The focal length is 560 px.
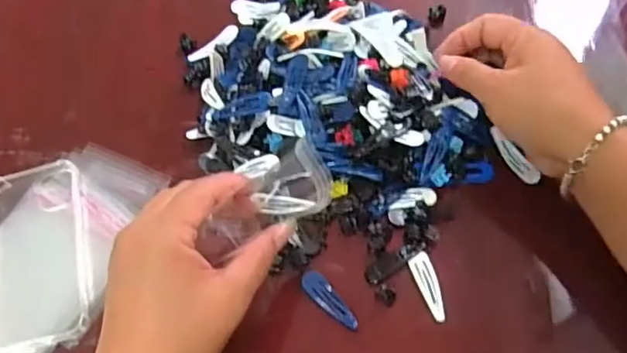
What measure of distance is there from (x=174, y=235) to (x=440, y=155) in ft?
0.618

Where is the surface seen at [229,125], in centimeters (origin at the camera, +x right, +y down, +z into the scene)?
(-6.1, -3.7, 40.9)

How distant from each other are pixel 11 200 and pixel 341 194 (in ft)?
0.815

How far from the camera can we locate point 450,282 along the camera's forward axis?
0.363 m

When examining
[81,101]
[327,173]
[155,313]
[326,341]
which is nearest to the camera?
[155,313]

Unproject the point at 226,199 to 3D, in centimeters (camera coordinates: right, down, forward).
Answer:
(-4.9, 1.3, 31.6)

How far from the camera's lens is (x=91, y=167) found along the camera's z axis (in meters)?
0.424

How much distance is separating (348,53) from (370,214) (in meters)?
0.118

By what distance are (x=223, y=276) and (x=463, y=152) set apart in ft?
0.624

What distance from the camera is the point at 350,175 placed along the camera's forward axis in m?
0.391

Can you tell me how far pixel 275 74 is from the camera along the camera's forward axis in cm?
40.9

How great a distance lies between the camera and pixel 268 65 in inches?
16.17

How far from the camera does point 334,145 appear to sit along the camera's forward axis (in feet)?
1.293

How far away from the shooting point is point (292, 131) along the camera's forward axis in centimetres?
39.7

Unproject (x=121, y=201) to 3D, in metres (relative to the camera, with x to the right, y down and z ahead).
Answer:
(-0.139, 0.018, 0.408)

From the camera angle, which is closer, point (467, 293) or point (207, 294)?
point (207, 294)

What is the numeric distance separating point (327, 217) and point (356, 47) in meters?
0.125

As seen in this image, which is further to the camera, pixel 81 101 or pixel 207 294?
pixel 81 101

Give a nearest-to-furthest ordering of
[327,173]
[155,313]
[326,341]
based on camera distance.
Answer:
[155,313], [326,341], [327,173]

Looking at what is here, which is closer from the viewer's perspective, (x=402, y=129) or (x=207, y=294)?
(x=207, y=294)

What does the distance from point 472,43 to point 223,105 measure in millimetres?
182

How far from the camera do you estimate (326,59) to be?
0.409m

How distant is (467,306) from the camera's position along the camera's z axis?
356 millimetres
